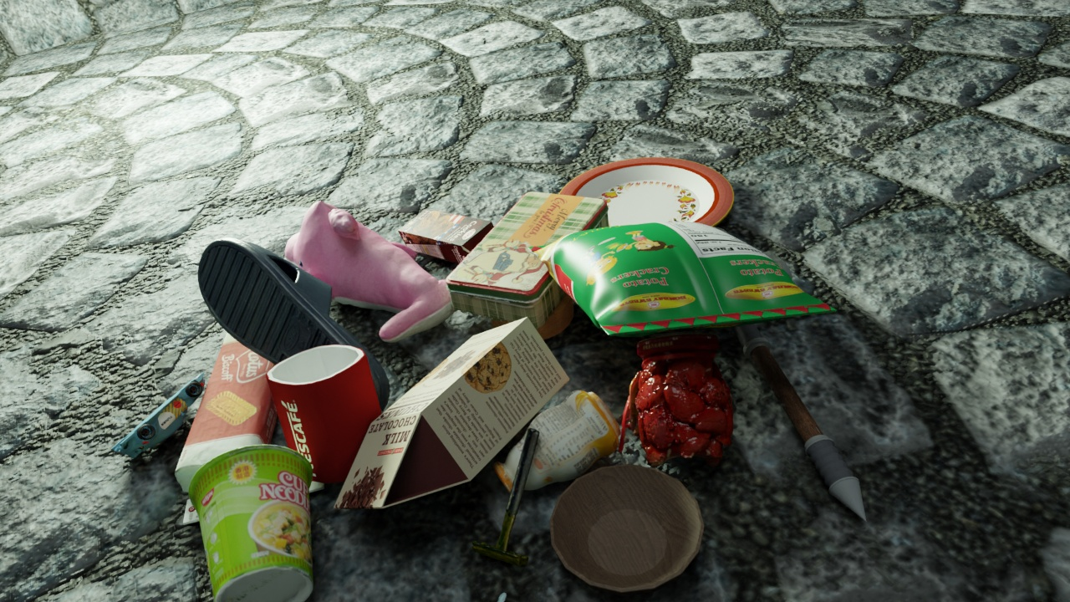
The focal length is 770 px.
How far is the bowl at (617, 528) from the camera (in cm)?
59.4
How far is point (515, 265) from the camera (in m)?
0.839
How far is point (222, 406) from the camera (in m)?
0.765
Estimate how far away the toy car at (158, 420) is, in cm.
77.1
